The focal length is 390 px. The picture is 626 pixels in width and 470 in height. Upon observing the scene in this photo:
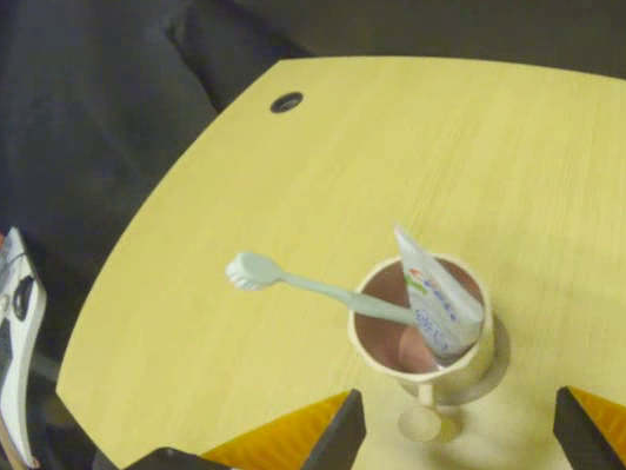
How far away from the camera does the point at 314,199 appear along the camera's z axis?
41.6 cm

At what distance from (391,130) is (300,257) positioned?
8.12 inches

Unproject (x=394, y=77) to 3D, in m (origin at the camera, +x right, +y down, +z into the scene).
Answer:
(0.103, -0.265, 0.507)

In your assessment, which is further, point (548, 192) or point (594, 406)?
point (548, 192)

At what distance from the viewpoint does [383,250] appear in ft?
1.121

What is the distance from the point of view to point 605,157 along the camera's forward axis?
0.959ft

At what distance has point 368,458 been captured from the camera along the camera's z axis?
24.4 centimetres

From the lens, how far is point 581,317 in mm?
227

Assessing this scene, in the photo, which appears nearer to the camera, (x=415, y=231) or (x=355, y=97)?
(x=415, y=231)

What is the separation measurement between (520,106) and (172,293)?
494 millimetres

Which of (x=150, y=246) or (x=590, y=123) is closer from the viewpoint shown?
(x=590, y=123)

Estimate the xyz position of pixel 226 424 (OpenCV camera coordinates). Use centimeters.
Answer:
(-10.2, 19.6, 31.3)

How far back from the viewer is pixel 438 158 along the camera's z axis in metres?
0.380

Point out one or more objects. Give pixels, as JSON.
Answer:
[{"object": "white toothpaste tube", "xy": [439, 308]}, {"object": "pale green toothbrush", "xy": [295, 280]}, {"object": "beige cup", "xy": [451, 377]}]

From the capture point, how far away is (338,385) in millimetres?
288

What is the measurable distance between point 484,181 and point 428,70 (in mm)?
267

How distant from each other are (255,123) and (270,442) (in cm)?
54.2

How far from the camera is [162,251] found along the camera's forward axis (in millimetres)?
486
